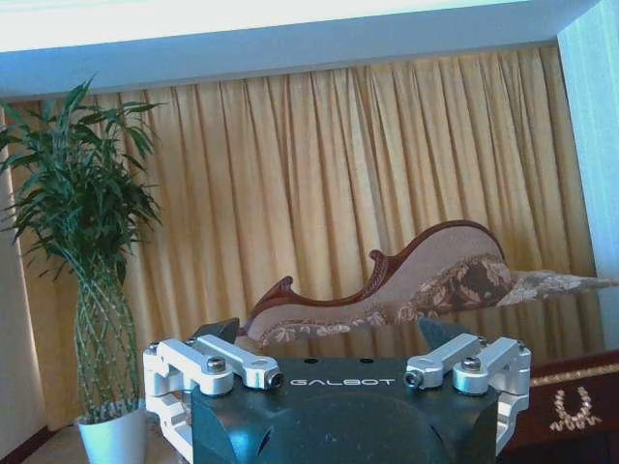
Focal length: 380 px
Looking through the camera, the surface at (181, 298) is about 273 cm away.
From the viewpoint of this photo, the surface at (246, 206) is 281 cm away.
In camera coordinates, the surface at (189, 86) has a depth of 279 cm.
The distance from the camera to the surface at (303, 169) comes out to 286 cm.
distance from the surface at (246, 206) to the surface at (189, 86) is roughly 98 cm
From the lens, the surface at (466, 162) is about 297 cm away.
